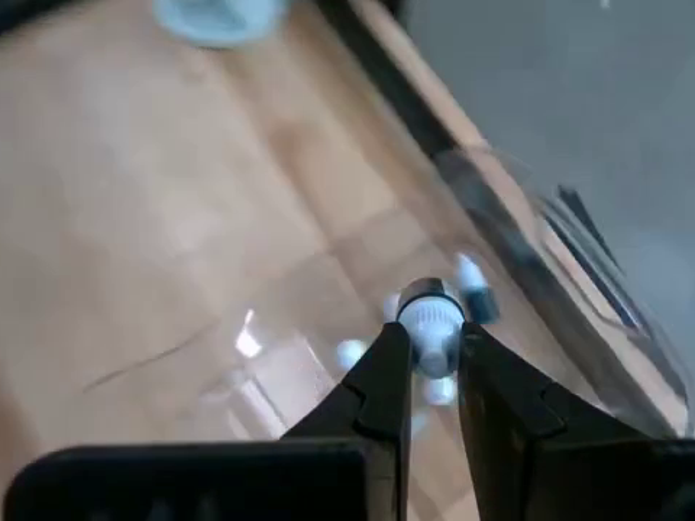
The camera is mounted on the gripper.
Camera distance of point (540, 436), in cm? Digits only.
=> 5.6
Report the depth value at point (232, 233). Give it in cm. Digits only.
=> 34.0
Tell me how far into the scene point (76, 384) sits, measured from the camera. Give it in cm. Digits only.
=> 32.1
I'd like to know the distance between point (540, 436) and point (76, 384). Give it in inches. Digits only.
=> 13.3
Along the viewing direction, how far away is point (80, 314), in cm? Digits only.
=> 33.3
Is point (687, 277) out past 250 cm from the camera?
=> No.
